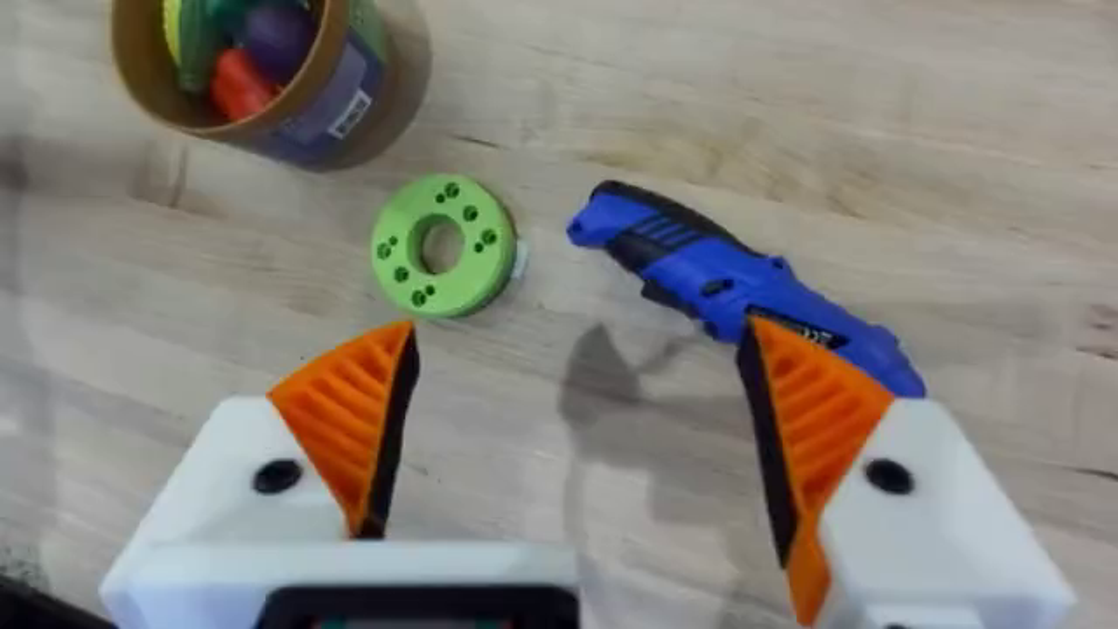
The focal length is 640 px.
depth of the green disc - 0.397 m
width of the green disc - 0.088 m
